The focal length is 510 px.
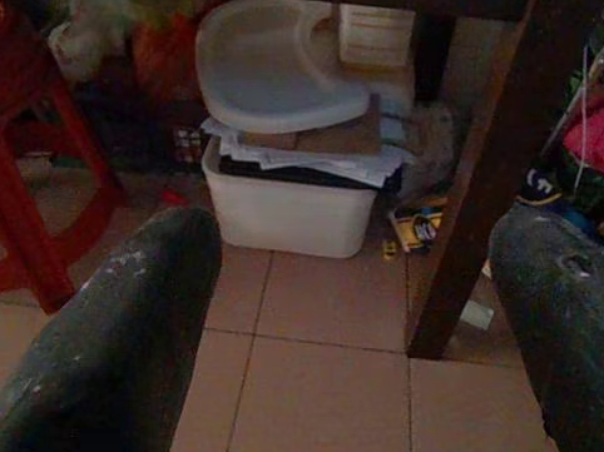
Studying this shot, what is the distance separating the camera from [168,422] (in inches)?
3.00

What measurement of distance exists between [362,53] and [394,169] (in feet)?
0.833

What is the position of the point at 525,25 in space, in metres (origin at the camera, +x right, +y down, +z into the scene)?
(0.196, -0.176, 0.434)

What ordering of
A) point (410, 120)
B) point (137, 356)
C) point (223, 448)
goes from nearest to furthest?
point (137, 356), point (223, 448), point (410, 120)

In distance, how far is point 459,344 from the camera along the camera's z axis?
0.903m

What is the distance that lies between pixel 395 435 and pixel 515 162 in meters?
0.483

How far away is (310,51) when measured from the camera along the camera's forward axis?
3.116 ft

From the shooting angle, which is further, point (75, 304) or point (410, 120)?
point (410, 120)

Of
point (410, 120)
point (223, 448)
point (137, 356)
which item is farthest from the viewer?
point (410, 120)

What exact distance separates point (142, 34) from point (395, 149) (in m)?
0.513

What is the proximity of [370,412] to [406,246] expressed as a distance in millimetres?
314

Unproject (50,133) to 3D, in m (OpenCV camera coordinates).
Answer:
(-0.493, -0.183, 1.027)

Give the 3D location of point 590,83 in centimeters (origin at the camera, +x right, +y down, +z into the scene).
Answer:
(49.7, -24.5, 84.8)

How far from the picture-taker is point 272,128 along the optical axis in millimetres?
860

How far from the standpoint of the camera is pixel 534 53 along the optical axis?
0.452m

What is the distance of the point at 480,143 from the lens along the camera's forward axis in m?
0.543

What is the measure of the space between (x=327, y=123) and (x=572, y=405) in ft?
2.742

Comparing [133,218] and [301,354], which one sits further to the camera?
[133,218]

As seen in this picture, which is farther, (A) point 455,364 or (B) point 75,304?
(A) point 455,364

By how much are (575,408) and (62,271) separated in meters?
0.955

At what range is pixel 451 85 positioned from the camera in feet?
3.444

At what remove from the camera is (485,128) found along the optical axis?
20.89 inches

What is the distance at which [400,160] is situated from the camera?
0.856 meters
